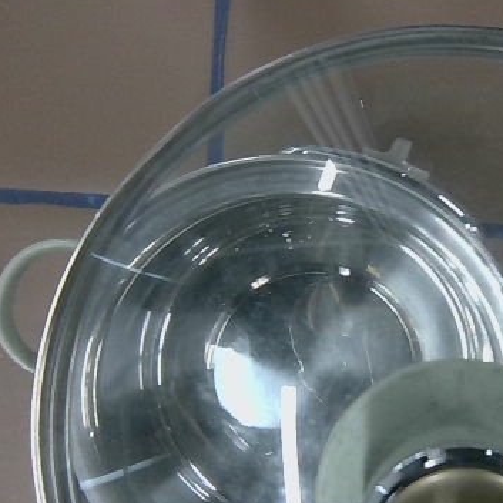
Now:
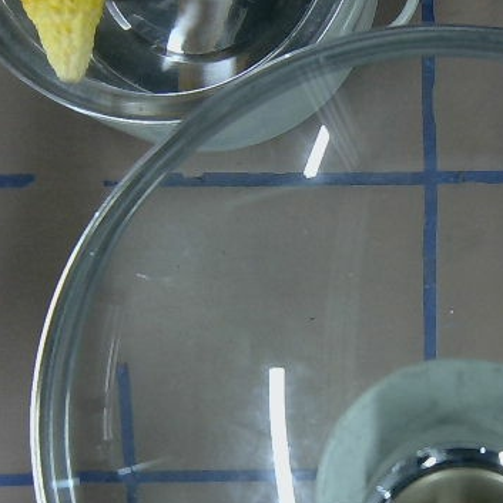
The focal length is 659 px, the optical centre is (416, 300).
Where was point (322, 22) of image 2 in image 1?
out of view
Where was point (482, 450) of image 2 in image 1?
moved
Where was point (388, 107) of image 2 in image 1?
hidden
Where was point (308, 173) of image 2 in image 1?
out of view
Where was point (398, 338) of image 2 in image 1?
out of view
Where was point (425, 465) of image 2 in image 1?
moved
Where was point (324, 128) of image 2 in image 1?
out of view
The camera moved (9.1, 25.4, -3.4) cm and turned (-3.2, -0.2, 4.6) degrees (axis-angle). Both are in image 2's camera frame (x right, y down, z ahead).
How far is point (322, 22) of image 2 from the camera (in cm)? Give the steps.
Match in image 1: out of view, so can't triangulate
Estimated depth: about 36.4 cm
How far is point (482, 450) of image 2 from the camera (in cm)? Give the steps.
Match in image 1: it moved, so can't triangulate
Estimated depth: about 14.0 cm
